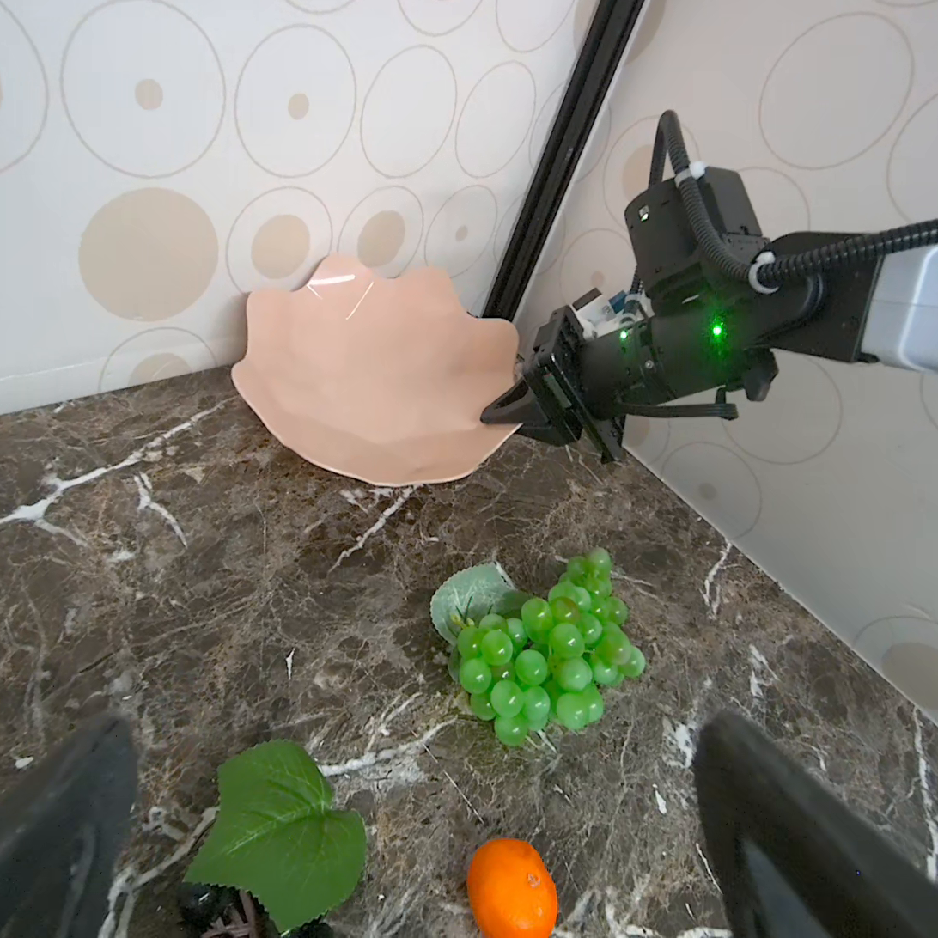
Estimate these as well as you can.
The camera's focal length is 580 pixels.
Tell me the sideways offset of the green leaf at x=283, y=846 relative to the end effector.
5.4 centimeters to the left
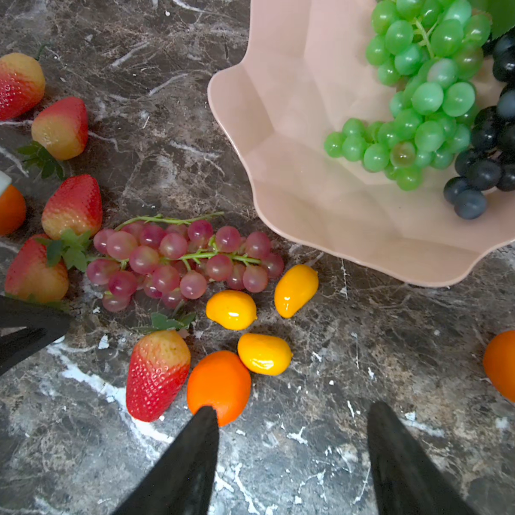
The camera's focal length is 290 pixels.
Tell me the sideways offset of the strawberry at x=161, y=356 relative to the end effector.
8.7 centimeters to the left
